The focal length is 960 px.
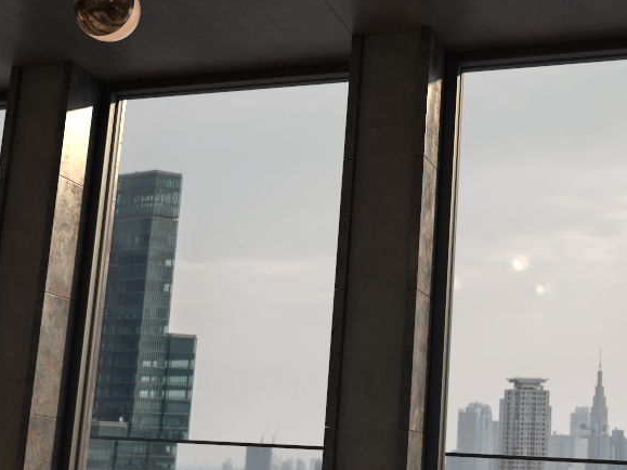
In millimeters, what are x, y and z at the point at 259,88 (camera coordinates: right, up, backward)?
(-268, 740, -4993)

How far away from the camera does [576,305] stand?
406 centimetres

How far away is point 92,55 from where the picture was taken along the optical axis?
198 inches

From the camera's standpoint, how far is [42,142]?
5.10 meters

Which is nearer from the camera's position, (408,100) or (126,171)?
(408,100)

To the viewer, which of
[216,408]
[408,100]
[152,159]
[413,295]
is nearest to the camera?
[413,295]

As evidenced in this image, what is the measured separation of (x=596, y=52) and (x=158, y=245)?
7.69ft

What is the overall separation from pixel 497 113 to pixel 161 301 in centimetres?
191

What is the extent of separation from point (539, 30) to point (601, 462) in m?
1.92

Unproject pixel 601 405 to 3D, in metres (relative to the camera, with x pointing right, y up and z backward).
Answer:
(1.22, -0.72, -3.91)

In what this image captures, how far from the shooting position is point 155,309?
4.91 meters

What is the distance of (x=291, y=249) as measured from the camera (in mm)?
4686

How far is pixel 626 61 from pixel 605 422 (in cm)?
162

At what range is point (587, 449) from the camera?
12.7 ft

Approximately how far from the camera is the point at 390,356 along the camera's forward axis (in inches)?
160

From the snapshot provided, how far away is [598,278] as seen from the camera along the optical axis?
405cm

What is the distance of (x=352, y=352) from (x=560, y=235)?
1.06 m

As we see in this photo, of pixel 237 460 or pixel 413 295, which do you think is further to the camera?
pixel 237 460

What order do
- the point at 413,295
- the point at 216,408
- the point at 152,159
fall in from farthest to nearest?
the point at 152,159 > the point at 216,408 > the point at 413,295

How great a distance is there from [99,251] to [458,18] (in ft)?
7.27

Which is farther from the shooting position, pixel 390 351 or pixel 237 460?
pixel 237 460

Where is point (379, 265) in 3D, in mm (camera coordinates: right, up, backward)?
(290, -135, -4187)

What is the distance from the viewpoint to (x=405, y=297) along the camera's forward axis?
161 inches
